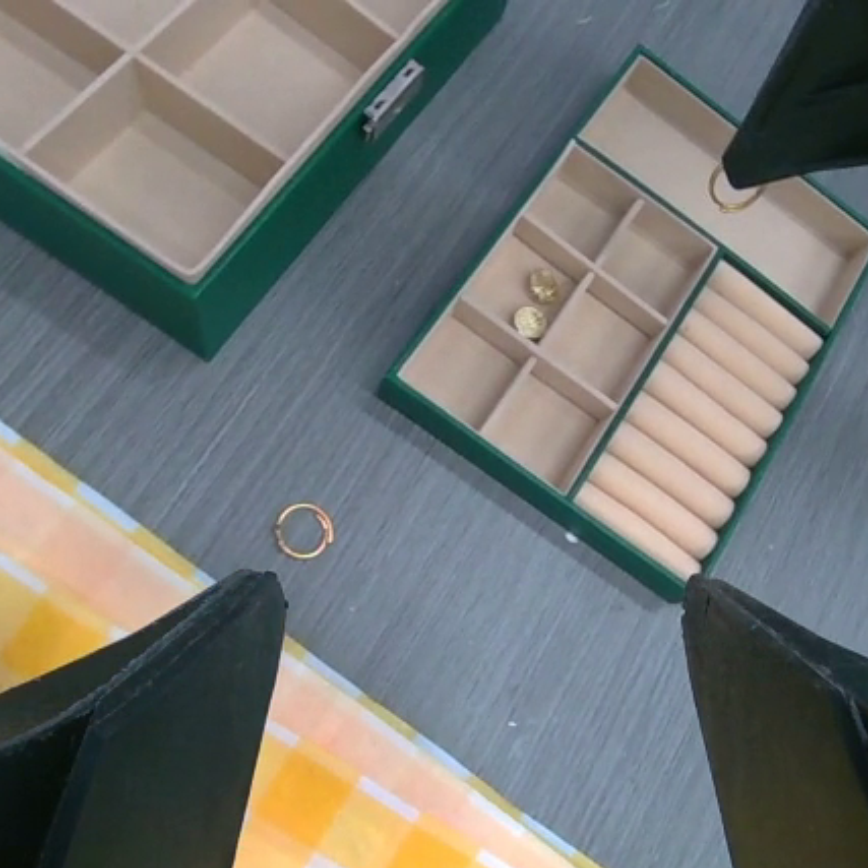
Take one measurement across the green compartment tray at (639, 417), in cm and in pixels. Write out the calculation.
Real size ≈ 15.5 cm
Edges: (508, 219), (785, 432)
Apparent size = √((785 − 508)² + (432 − 219)²) = 349 px
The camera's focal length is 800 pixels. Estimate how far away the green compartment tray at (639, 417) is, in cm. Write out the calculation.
Depth = focal length × real size ÷ apparent size = 800 × 15.5 ÷ 349 = 35.5 cm
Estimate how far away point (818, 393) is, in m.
0.39
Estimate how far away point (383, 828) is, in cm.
29.2
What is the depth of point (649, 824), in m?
0.32
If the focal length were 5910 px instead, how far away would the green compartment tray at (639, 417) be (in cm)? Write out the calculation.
Depth = focal length × real size ÷ apparent size = 5910 × 15.5 ÷ 349 = 262.5 cm
